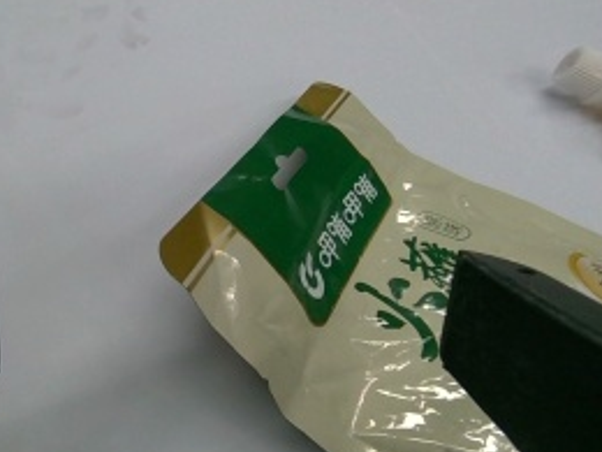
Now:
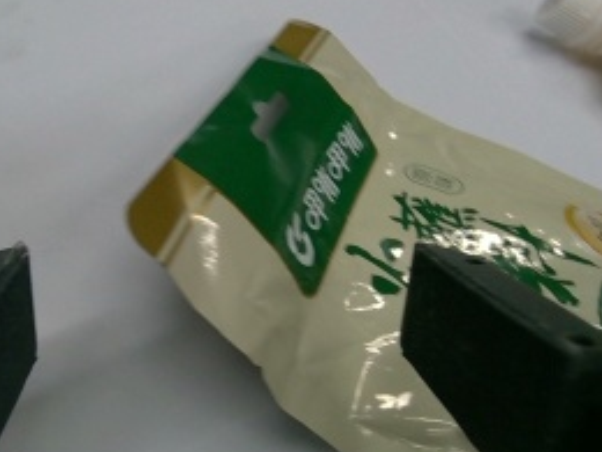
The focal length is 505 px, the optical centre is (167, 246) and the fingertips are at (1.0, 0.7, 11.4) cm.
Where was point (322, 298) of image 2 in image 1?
[330, 327]
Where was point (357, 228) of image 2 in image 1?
[367, 267]
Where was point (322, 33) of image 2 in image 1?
[344, 94]
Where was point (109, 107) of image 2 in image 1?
[152, 157]
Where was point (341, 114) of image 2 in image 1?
[358, 166]
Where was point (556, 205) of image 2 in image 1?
[562, 252]
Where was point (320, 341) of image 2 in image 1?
[326, 365]
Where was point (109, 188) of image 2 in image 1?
[148, 226]
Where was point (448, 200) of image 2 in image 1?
[455, 245]
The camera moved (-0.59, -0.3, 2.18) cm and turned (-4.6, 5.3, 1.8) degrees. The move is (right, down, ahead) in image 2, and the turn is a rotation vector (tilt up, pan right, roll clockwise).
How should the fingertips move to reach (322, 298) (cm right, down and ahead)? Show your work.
Same point in image 1: (330, 327)
Lens distortion: small
Corrected for the turn = (330, 327) rotated by (4.6, -5.3, -1.8) degrees = (280, 280)
Parallax in x = 280 - 322 = -42 px
Pixels from centre = 280 - 167 = 113 px
Depth = (focal length * move right - pixels from centre * move ahead) / parallax = (505 * (-0.59) - 113 * 2.18) / (-42) = (-297.95 - 246.34) / (-42) = -544.29 / (-42) = 13.0 cm
Right of the camera = (x - centre x) * depth / focal length = (322 - 167) * 13.0 / 505 = 4.0 cm
Down from the camera = (y - centre y) * depth / focal length = (298 - 246) * 13.0 / 505 = 1.3 cm
From the fingertips = (right, down, depth) - fingertips = (4.0, 1.3, 13.0) - (1.0, 0.7, 11.4) = (3.0, 0.6, 1.6) cm
Would the fingertips close on that exact spot? maybe
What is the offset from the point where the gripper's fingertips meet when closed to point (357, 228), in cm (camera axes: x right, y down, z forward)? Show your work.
Same point in image 1: (367, 267)
Lens distortion: small
Corrected for the turn = (367, 267) rotated by (4.6, -5.3, -1.8) degrees = (315, 221)
Parallax in x = 315 - 357 = -42 px
Pixels from centre = 315 - 167 = 148 px
Depth = (focal length * move right - pixels from centre * move ahead) / parallax = (505 * (-0.59) - 148 * 2.18) / (-42) = (-297.95 - 322.64) / (-42) = -620.59 / (-42) = 14.8 cm
Right of the camera = (x - centre x) * depth / focal length = (357 - 167) * 14.8 / 505 = 5.6 cm
Down from the camera = (y - centre y) * depth / focal length = (228 - 246) * 14.8 / 505 = -0.5 cm
From the fingertips = (right, down, depth) - fingertips = (5.6, -0.5, 14.8) - (1.0, 0.7, 11.4) = (4.6, -1.2, 3.4) cm
Would the fingertips close on that exact spot? no
